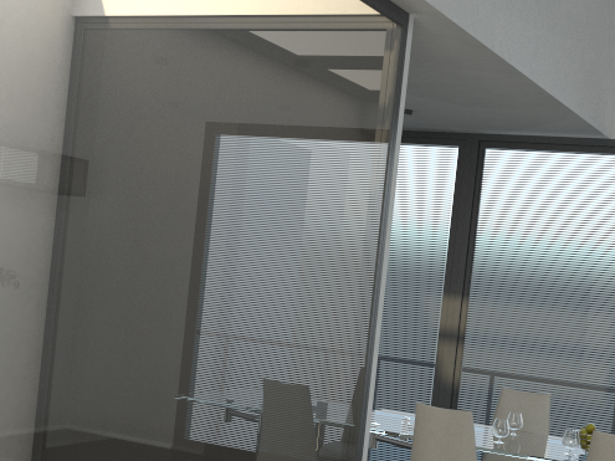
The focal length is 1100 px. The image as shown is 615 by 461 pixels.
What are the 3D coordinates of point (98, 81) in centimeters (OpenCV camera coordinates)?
(-55, -39, 295)

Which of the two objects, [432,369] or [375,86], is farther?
[432,369]

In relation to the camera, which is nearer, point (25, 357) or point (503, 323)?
point (25, 357)

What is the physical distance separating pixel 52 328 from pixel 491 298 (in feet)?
17.9

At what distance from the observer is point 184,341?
3.39 m

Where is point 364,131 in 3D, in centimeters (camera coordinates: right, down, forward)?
(23, -39, 443)

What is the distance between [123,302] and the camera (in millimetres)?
3109

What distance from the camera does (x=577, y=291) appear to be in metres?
7.61

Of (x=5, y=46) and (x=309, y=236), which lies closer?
(x=5, y=46)

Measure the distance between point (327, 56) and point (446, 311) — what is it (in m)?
4.23

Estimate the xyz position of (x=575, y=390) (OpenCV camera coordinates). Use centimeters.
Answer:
(186, 111, 754)

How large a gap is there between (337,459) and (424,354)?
374cm

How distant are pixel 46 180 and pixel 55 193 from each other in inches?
1.8

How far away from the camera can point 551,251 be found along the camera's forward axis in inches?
304

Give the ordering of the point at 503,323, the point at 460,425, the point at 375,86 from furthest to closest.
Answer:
the point at 503,323, the point at 460,425, the point at 375,86

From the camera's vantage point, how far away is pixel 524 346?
775 centimetres

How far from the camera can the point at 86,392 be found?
2989mm

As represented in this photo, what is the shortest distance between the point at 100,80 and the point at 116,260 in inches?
19.3

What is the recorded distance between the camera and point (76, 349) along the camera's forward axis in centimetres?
294

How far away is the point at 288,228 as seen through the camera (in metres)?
3.93

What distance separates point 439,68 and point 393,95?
1.26m

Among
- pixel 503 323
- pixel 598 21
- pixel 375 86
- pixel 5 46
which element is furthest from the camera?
pixel 503 323

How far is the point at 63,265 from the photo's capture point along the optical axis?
287cm
